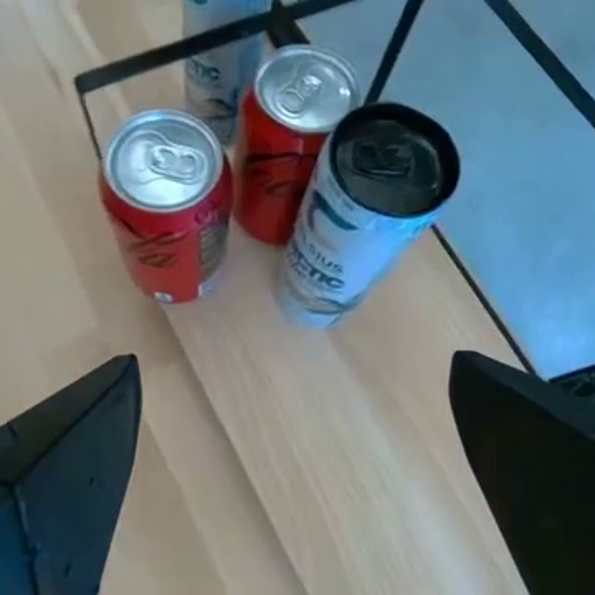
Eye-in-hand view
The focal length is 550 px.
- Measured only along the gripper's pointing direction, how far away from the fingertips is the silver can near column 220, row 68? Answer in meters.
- Approximately 0.305 meters.
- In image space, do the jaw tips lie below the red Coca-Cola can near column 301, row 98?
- Yes.
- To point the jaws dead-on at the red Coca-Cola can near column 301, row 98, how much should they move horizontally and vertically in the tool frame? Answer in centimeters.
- The alignment correction needed for the red Coca-Cola can near column 301, row 98 in gripper coordinates is 1.7 centimeters right and 5.4 centimeters up.
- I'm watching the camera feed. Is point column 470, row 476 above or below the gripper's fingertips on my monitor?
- Point column 470, row 476 appears below the gripper's fingertips in the shot.
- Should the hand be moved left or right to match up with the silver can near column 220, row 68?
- Left, no doubt.
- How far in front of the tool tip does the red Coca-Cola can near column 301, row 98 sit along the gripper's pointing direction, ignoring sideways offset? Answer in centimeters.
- 19.1 centimeters more.
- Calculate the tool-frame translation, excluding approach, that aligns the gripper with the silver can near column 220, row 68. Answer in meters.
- The alignment correction needed for the silver can near column 220, row 68 in the gripper's frame is 0.028 meters left and 0.072 meters up.
